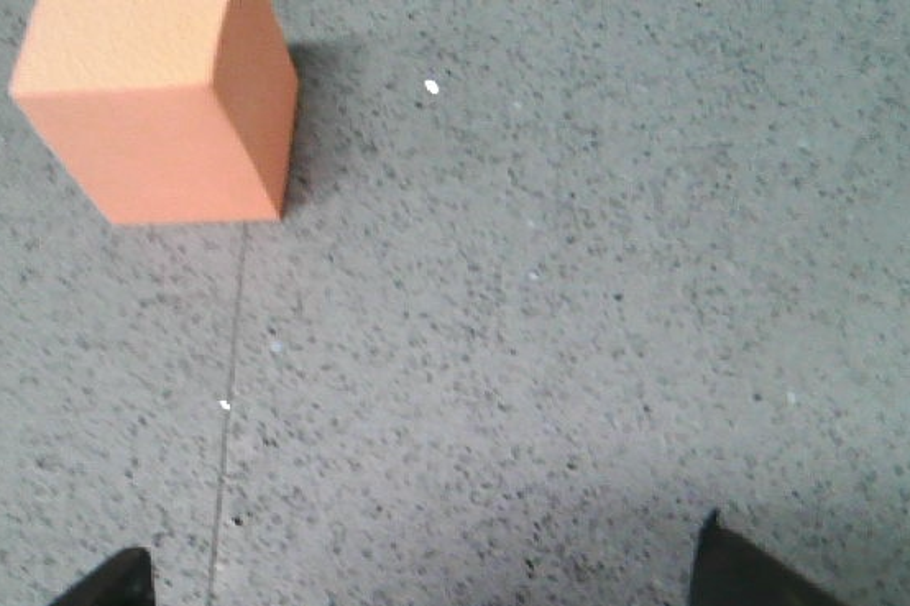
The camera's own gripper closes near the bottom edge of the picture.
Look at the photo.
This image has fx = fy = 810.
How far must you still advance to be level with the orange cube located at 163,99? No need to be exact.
About 0.14 meters.
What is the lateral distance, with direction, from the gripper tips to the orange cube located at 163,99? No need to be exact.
Left by 0.07 meters.
